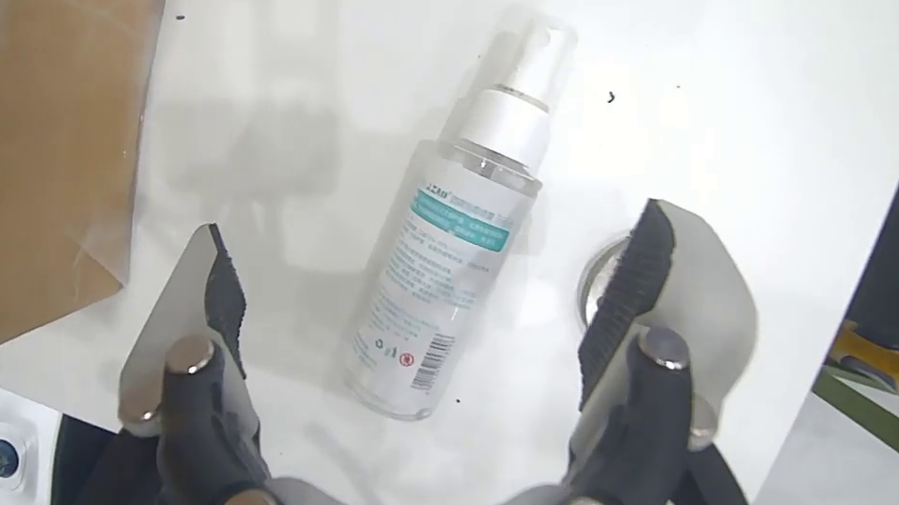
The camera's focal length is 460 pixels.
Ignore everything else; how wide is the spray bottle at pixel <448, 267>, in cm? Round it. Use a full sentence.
Measured across, the spray bottle at pixel <448, 267> comes to 4 cm.

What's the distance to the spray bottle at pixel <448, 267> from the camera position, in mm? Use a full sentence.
The spray bottle at pixel <448, 267> has a depth from the camera of 151 mm.

